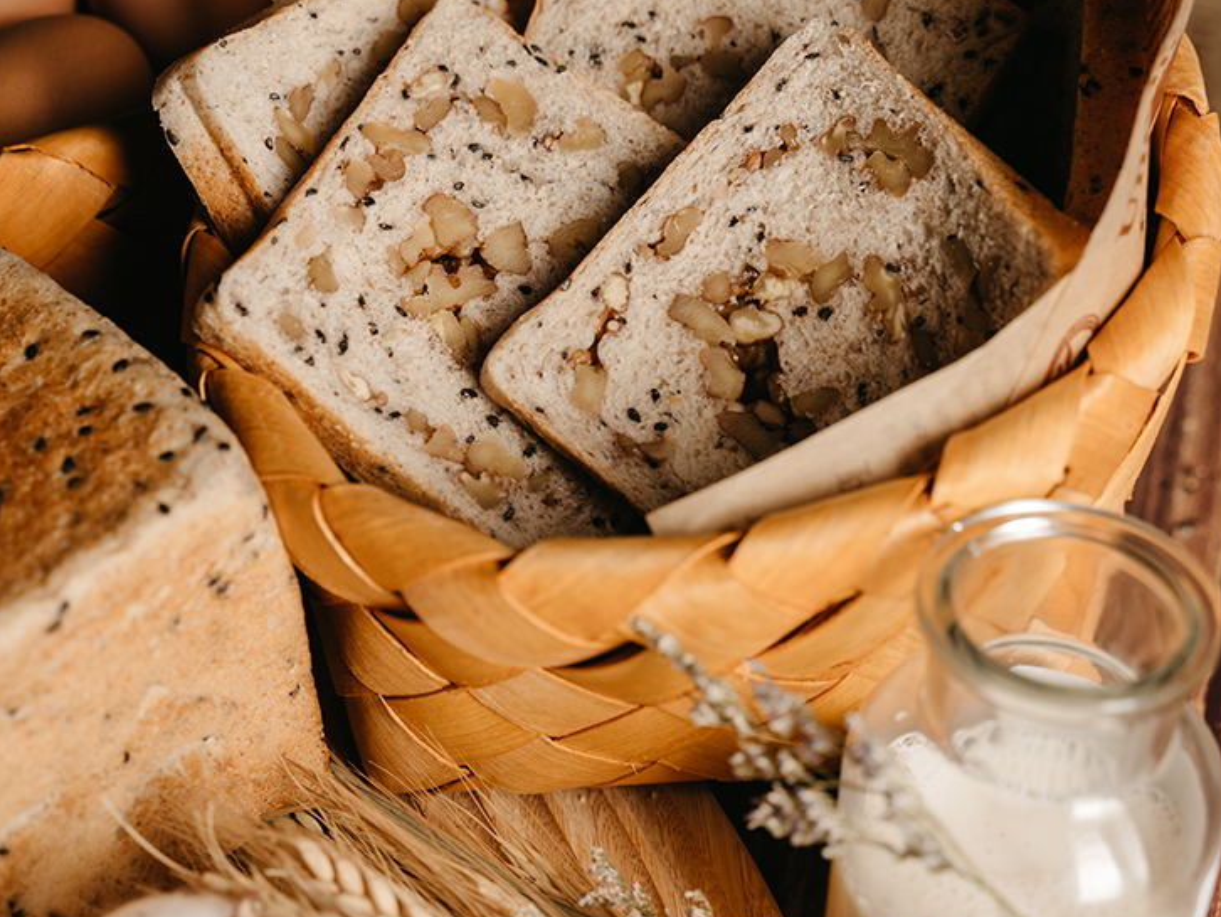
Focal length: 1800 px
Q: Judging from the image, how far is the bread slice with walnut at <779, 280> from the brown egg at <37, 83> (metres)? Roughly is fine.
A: Going straight from the bread slice with walnut at <779, 280> to the brown egg at <37, 83> covers 0.20 metres.
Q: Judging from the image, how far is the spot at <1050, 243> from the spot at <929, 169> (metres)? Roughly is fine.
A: Going straight from the spot at <1050, 243> to the spot at <929, 169> covers 0.04 metres.
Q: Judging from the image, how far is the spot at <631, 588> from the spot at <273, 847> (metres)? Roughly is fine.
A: Going straight from the spot at <631, 588> to the spot at <273, 847> covers 0.10 metres.
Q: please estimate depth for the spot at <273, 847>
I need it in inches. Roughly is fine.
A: The camera is separated from the spot at <273, 847> by 15 inches.
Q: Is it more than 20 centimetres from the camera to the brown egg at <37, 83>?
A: yes
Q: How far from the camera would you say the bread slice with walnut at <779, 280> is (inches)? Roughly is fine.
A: The depth of the bread slice with walnut at <779, 280> is 17 inches.
